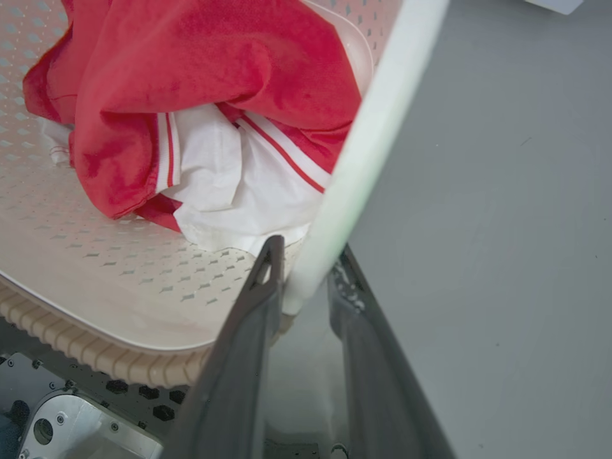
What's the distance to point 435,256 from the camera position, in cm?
Roughly 44.3 cm.

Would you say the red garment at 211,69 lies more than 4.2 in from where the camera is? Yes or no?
Yes.

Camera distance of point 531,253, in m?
Roughly 0.439 m.

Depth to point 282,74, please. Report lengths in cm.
Roughly 19.2 cm.

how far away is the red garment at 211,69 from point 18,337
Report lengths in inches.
Roughly 11.7 in.

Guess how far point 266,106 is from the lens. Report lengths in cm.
Roughly 19.5 cm.

